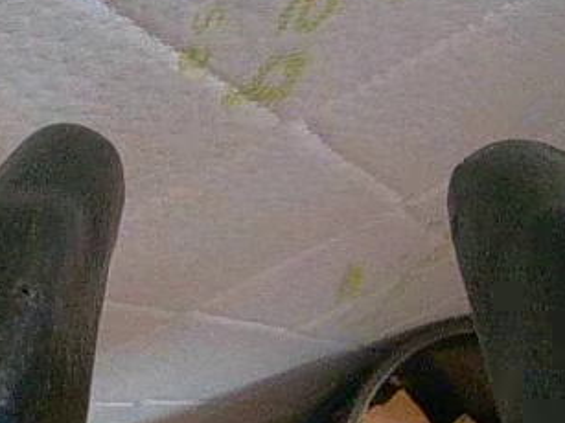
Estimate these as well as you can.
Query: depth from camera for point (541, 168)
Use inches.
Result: 3.6 in
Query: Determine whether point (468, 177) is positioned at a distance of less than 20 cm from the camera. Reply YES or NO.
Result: YES
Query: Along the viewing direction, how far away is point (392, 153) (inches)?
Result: 9.2 in
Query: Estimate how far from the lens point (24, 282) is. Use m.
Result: 0.067 m
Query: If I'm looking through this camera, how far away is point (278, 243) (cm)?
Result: 27.2 cm
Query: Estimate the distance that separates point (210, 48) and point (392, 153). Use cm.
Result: 9.3 cm
